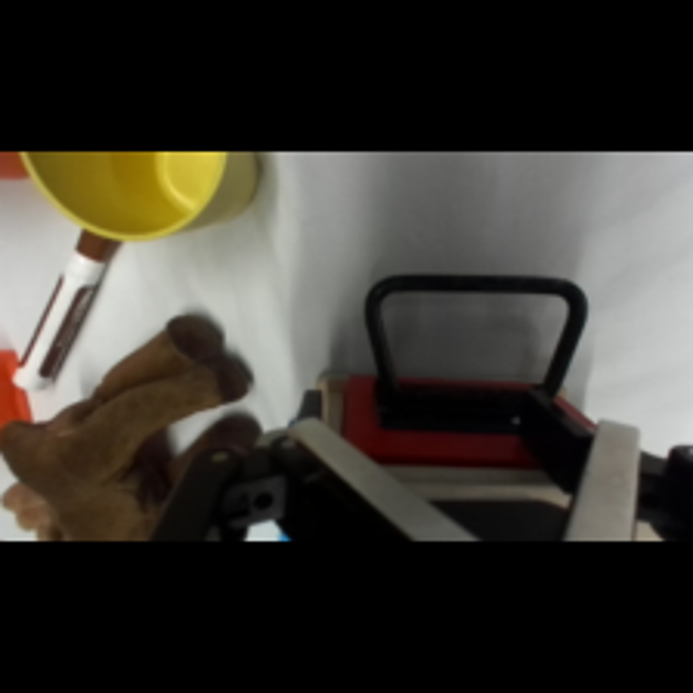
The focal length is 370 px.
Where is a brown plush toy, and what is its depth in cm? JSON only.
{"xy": [125, 440], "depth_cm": 20.0}
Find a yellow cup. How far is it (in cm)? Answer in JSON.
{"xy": [140, 190], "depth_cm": 20.0}
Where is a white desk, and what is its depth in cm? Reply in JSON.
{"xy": [465, 218], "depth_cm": 21.0}
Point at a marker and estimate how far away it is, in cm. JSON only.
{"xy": [69, 310], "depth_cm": 22.9}
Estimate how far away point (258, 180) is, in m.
0.209
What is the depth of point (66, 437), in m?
0.194
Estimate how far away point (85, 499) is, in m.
0.201
